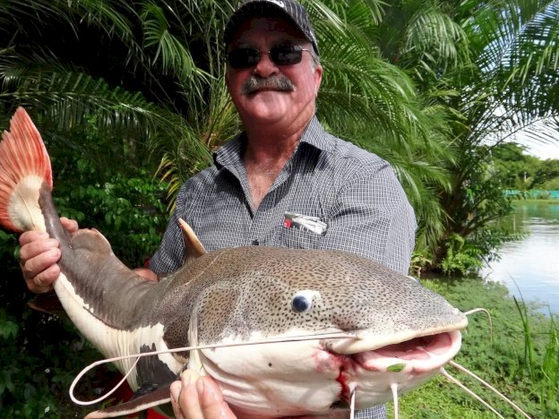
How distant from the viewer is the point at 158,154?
227 inches

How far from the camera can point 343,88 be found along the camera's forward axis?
19.6 feet

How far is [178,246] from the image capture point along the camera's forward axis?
8.07 feet

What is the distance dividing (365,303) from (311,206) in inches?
36.3

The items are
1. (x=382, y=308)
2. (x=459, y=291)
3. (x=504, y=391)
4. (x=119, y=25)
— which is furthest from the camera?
(x=459, y=291)

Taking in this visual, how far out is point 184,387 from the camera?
51.6 inches

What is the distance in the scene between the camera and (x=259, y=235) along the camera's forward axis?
2.14 meters

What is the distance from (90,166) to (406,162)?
495cm

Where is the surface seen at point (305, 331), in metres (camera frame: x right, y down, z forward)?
(0.06, 0.29, 1.17)

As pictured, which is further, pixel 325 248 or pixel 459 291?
pixel 459 291

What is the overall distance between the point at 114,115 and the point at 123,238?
109 centimetres

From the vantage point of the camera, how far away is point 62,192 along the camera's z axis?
3549 millimetres

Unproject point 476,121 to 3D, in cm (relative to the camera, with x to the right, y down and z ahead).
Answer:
(432, -194, 1106)

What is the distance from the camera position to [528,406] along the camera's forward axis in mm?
4679

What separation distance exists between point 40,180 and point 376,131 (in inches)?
186

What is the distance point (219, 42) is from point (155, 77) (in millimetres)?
982

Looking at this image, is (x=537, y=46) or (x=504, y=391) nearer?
(x=504, y=391)

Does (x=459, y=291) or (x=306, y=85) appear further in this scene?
(x=459, y=291)

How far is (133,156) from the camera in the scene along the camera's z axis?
5331 millimetres

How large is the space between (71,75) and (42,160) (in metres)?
2.27

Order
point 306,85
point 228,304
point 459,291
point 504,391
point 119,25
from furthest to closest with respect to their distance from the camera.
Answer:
point 459,291 → point 504,391 → point 119,25 → point 306,85 → point 228,304

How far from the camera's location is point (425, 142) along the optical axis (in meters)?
6.57

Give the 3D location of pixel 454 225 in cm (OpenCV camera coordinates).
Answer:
(428, 38, 1230)
